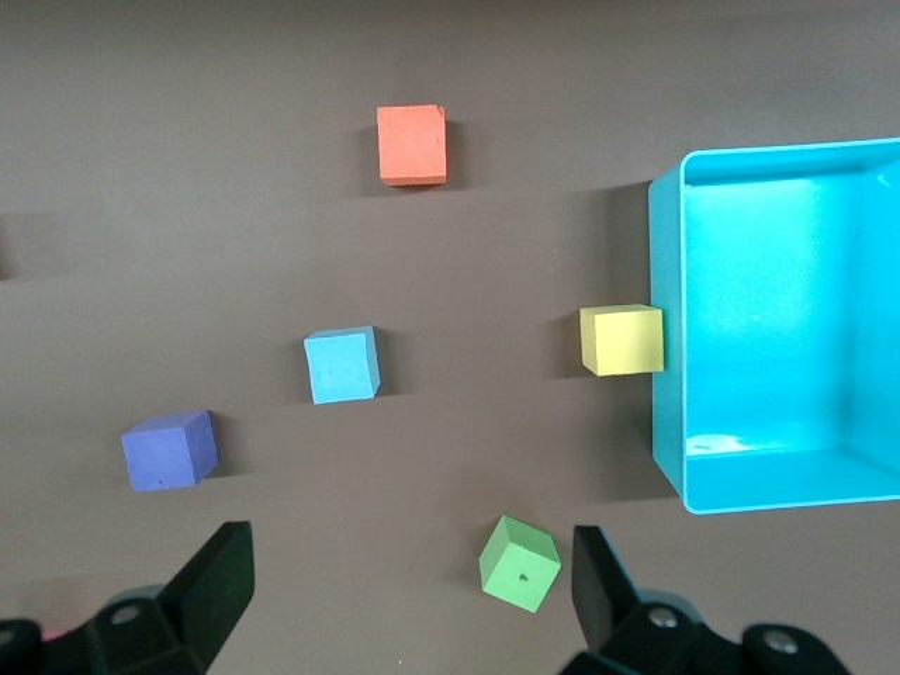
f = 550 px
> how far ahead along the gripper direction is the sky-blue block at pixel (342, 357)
13.7 inches more.
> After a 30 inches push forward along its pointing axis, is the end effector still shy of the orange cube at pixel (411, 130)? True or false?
False.
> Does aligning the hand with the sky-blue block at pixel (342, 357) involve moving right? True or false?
False.
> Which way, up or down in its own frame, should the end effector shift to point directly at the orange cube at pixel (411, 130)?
You'd move up.
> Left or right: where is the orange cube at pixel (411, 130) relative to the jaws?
Left, judging by the image.
